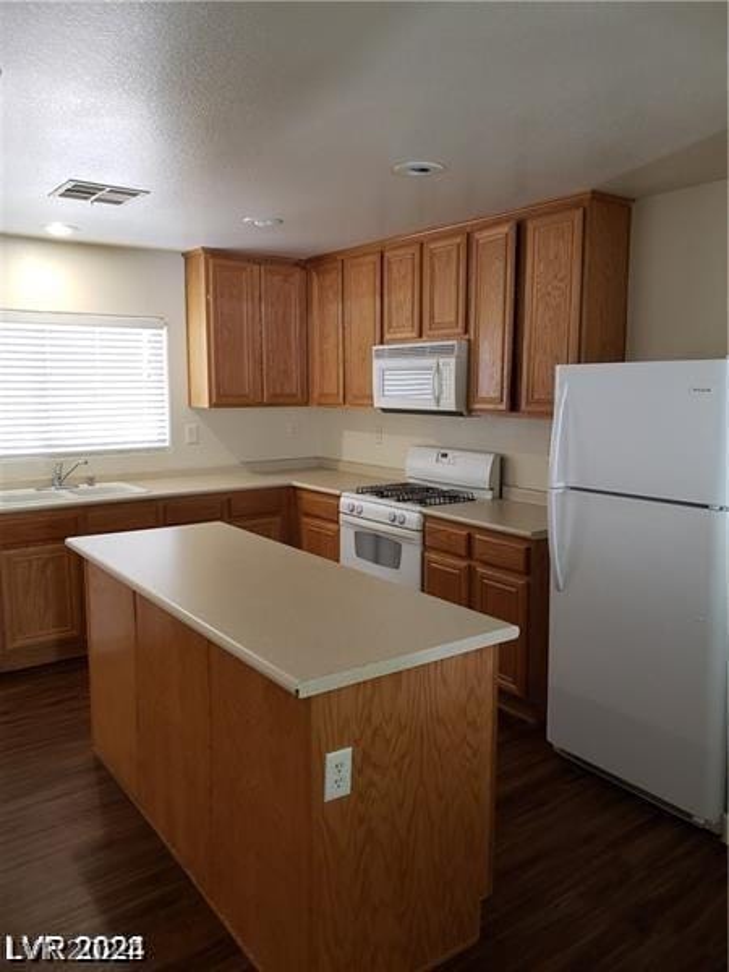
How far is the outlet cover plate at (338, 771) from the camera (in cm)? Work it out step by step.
Edge pixels: (338, 749), (337, 800)
Real size: about 11.7 cm
Size in the image = sqrt((338 - 337)^2 + (800 - 749)^2) = 51 px
Focal length: about 760 px
Distance = focal length * real size / size in the image = 760 * 11.7 / 51 = 174.4 cm
